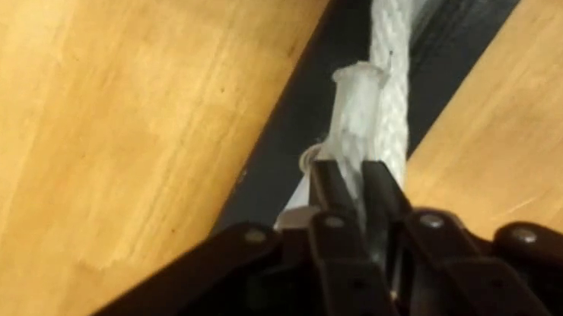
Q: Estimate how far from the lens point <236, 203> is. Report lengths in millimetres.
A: ~294 millimeters
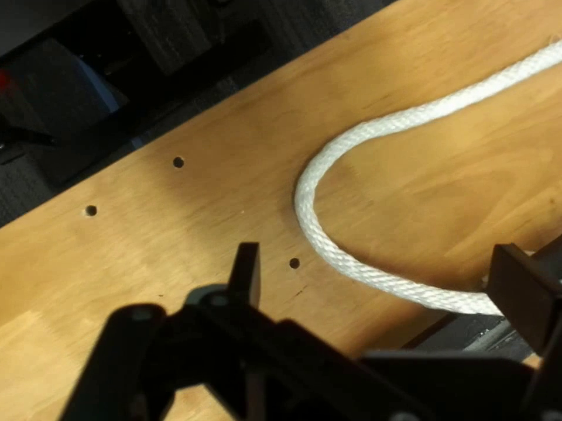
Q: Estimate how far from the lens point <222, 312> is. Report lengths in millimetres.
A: ~110 millimeters
